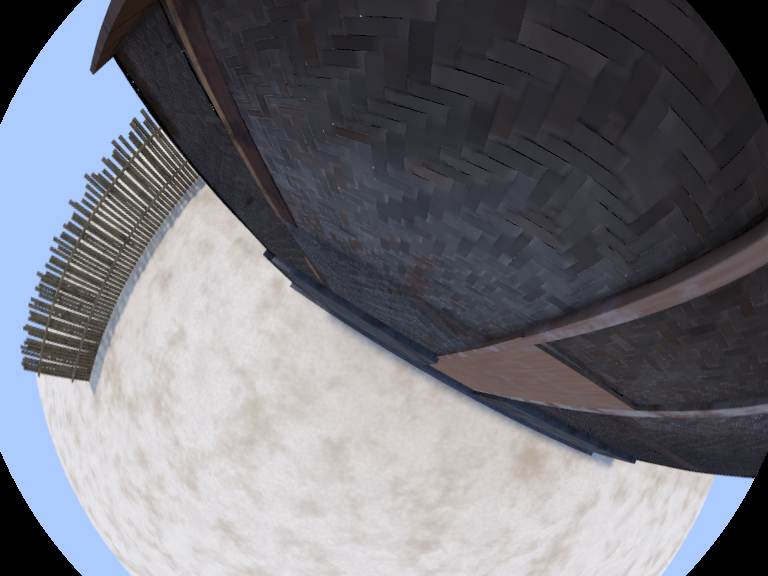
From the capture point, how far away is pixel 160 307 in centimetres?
233.6

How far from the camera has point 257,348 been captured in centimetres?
217.5

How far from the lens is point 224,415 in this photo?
195.7 centimetres

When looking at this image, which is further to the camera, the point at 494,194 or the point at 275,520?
the point at 275,520

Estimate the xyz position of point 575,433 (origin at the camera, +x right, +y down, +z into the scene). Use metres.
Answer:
(1.338, 1.016, 1.186)

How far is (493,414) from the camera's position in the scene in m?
1.92

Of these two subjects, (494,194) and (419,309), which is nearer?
(494,194)

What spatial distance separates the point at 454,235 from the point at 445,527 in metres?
2.69

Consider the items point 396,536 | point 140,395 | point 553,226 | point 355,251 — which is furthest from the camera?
point 140,395

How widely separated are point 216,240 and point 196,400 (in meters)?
1.89

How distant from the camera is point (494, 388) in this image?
1.29 metres

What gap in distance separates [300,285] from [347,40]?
195.4cm

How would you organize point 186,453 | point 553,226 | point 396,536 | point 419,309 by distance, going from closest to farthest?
point 553,226 → point 419,309 → point 396,536 → point 186,453

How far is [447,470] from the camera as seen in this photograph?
5.837ft

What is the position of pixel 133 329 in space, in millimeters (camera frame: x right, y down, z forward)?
(-3527, 584, 2248)

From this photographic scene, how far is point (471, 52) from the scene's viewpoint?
12.1 cm

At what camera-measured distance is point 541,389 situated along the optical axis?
734 mm

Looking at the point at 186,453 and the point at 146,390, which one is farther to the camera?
the point at 146,390

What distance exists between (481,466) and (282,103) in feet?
8.61

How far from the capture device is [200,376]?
207.9 cm

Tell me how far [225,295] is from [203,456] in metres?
1.85

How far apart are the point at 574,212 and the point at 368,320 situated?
1.36m

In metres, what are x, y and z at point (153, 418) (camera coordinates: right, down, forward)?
(-2.880, 1.631, 1.885)
